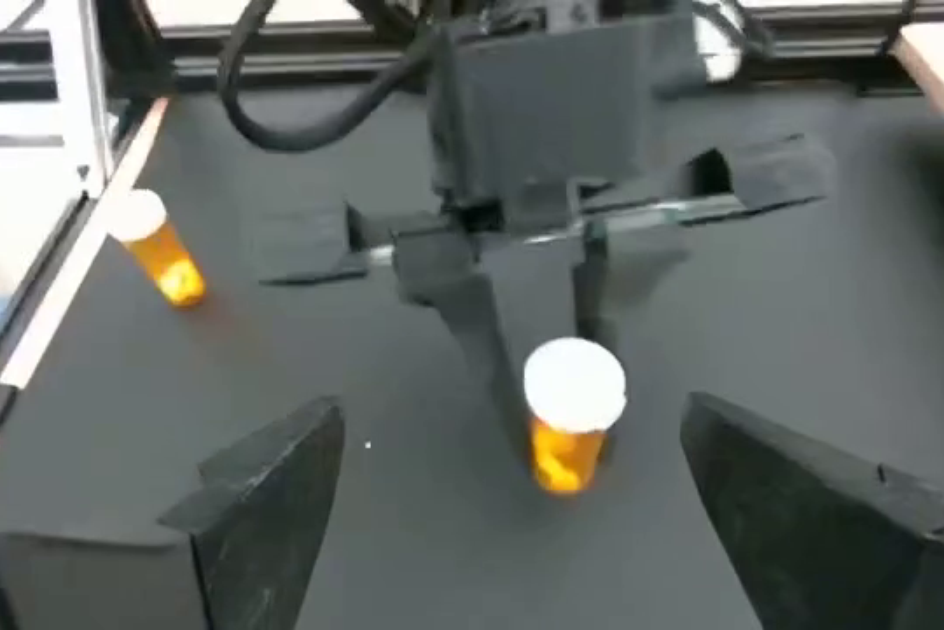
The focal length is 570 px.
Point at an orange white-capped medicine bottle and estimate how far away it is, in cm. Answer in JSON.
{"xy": [572, 370], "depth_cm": 15.7}
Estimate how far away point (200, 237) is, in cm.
33.4
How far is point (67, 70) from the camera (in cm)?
35.2
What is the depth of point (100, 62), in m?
0.366
